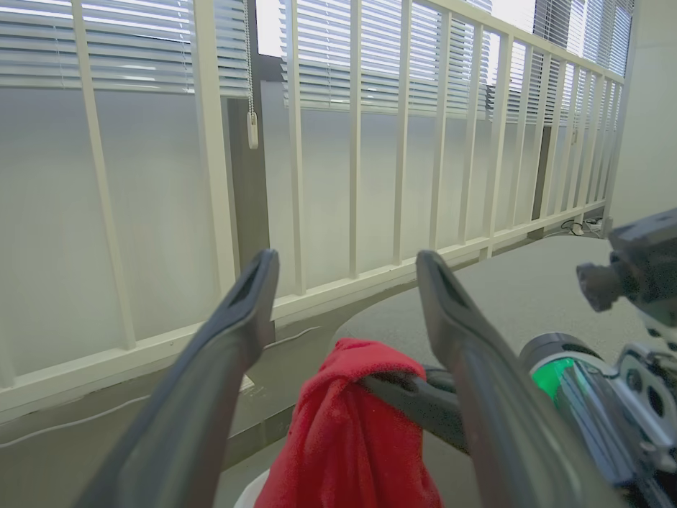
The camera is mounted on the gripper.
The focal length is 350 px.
Q1. Say the depth of the surface at (123, 352).
A1. About 660 mm.

Q2. Let me check the distance from the surface at (556, 227) to the surface at (585, 136).
A2. About 545 mm.

Q3. Tell me the distance between the surface at (36, 321) and the surface at (337, 309).
A3. About 832 mm.

Q4. How much deeper does the surface at (585, 136) sit in the image than the surface at (239, 54)?
A4. About 1165 mm.

Q5. Which is the closer of the two, the surface at (329, 144) or the surface at (36, 321)?
A5. The surface at (36, 321).

Q6. what is distance of the surface at (337, 309) to the camera
A6. About 1249 mm.

Q7. Along the viewing direction, how far away is the surface at (556, 227)?
A7. About 1977 mm.

Q8. Please determine how far apart the surface at (329, 144) and the surface at (239, 54) are.
A8. About 374 mm.

